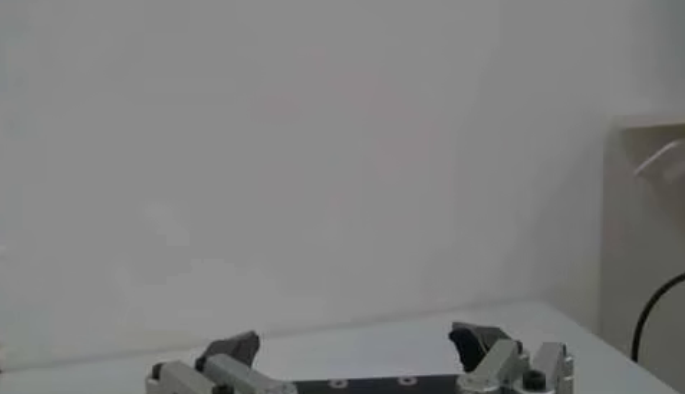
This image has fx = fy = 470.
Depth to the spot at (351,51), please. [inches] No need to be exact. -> 23
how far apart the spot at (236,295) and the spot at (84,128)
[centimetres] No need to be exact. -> 28
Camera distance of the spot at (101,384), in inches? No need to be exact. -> 21
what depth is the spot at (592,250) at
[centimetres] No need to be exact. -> 62
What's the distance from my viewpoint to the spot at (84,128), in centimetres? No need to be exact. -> 58
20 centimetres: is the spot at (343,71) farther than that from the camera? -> Yes
